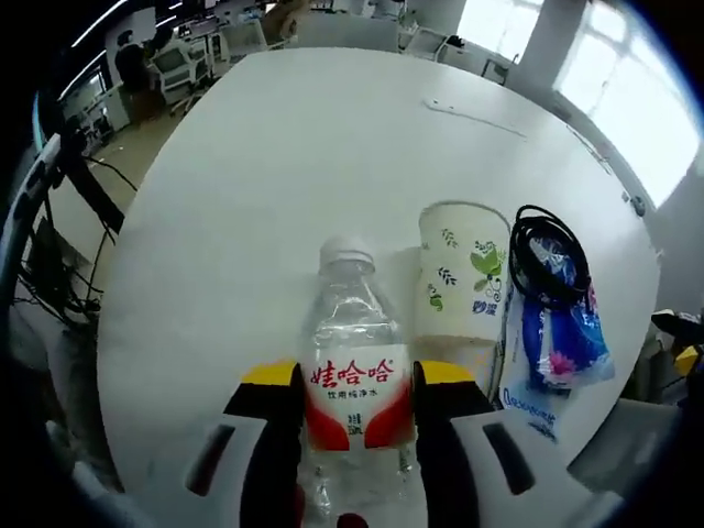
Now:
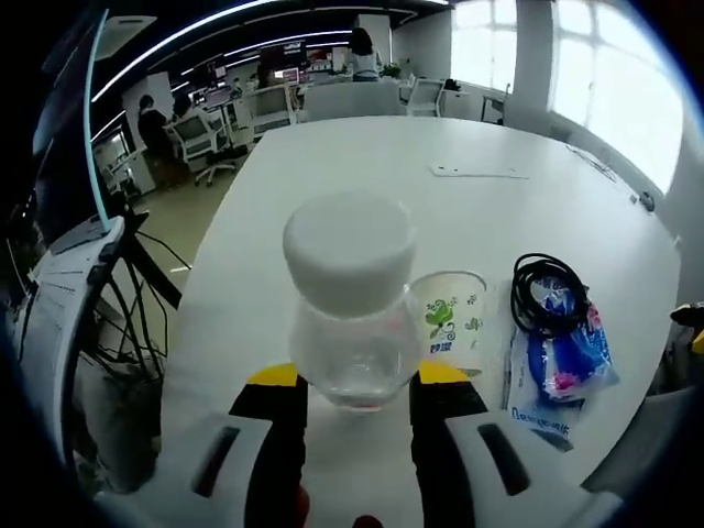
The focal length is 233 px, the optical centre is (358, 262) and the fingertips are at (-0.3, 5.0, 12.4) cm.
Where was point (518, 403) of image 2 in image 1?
[510, 382]
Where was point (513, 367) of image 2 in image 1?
[507, 337]
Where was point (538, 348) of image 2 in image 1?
[535, 317]
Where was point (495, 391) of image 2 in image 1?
[487, 363]
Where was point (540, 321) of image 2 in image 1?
[539, 285]
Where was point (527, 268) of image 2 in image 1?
[528, 221]
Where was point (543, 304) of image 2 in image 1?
[543, 265]
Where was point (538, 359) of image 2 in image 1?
[534, 331]
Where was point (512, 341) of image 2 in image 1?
[507, 304]
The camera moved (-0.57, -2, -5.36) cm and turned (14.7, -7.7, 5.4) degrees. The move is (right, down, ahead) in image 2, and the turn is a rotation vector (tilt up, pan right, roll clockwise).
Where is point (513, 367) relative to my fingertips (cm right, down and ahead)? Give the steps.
In image 1: (507, 337)
Lens distortion: too large to triangulate
Estimated depth ≈ 16.5 cm
Right of the camera ≈ 14.4 cm
Down from the camera ≈ 9.8 cm
Offset = (right, down, depth) - fingertips = (14.4, 9.8, 16.5) - (-0.3, 5.0, 12.4) = (14.7, 4.8, 4.1) cm
If I closed now, would that point be between the fingertips? no
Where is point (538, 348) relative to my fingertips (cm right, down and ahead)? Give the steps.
In image 1: (535, 317)
Lens distortion: too large to triangulate
Estimated depth ≈ 17.2 cm
Right of the camera ≈ 18.3 cm
Down from the camera ≈ 8.7 cm
Offset = (right, down, depth) - fingertips = (18.3, 8.7, 17.2) - (-0.3, 5.0, 12.4) = (18.6, 3.7, 4.8) cm
If I closed now, would that point be between the fingertips? no
